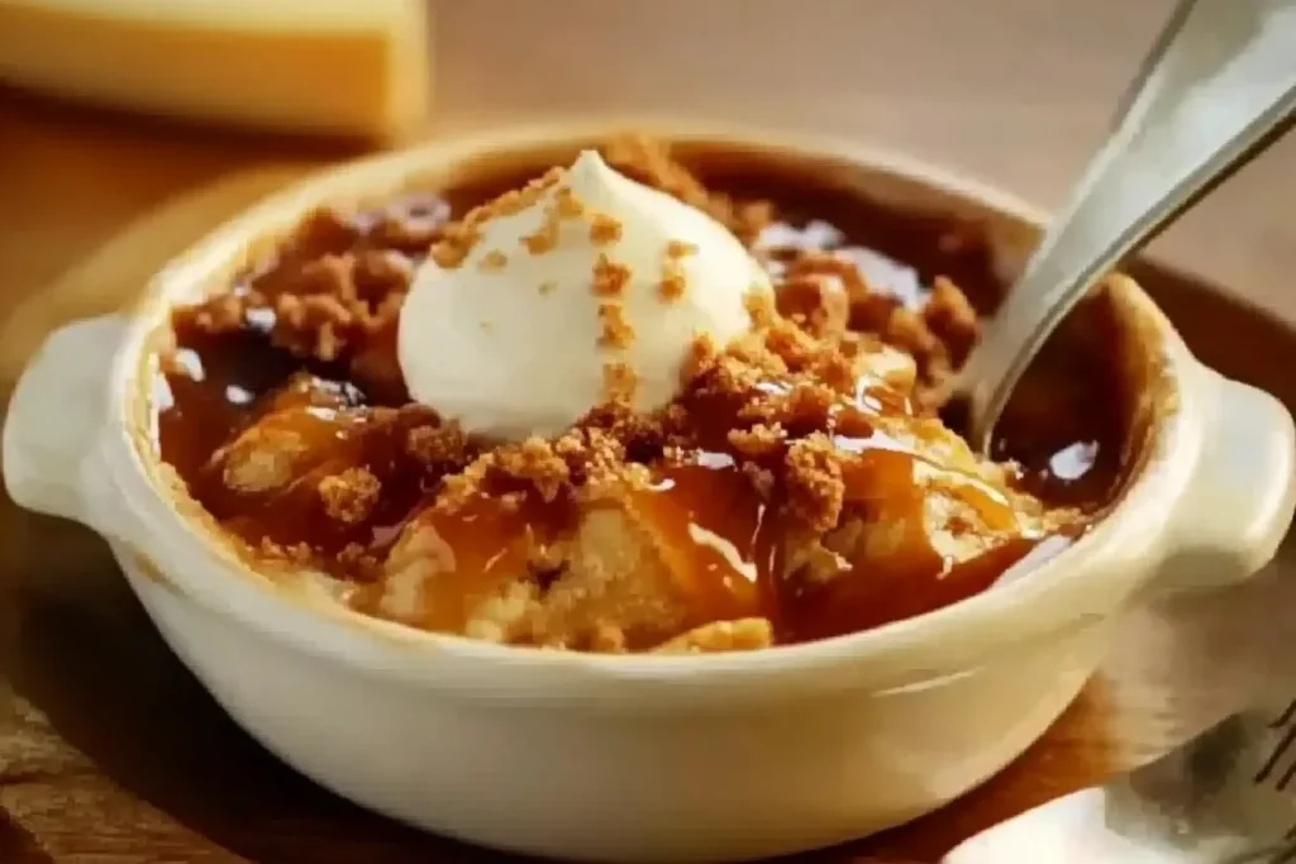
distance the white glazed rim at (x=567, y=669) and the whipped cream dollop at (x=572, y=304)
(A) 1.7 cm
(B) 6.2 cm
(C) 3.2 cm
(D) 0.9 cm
(B)
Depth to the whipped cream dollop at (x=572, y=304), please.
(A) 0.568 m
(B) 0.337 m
(B)
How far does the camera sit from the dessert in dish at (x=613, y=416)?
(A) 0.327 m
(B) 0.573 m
(A)
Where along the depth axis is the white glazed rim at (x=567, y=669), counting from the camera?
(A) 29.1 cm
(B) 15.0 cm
(A)
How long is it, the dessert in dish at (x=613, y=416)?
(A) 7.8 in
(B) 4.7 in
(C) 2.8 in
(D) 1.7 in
(B)
